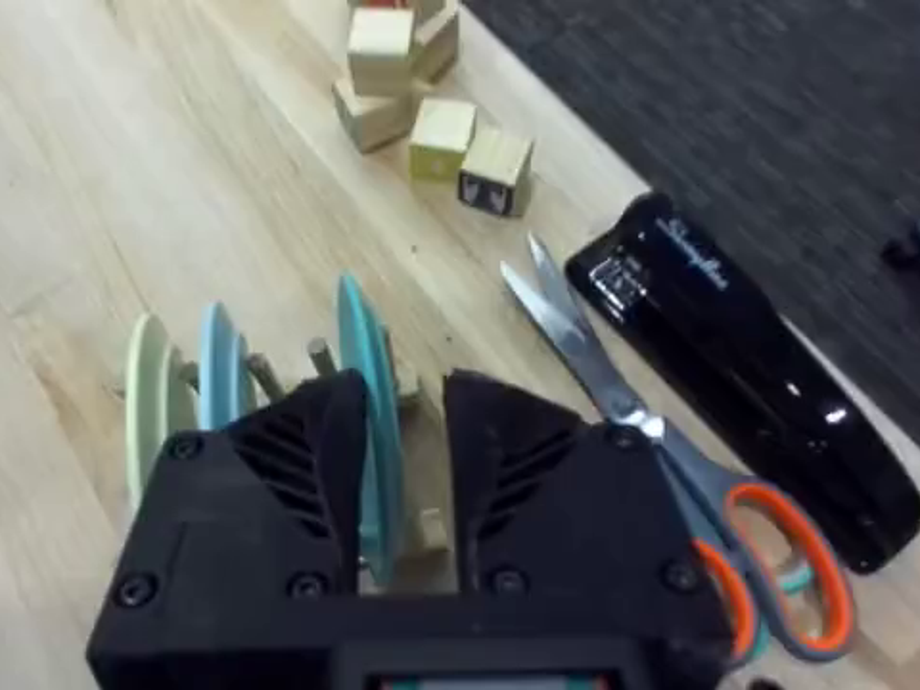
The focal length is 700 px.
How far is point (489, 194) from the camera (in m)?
0.358
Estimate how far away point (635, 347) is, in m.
0.333
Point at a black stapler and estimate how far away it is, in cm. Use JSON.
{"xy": [758, 374], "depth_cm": 28.3}
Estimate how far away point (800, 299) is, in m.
1.284
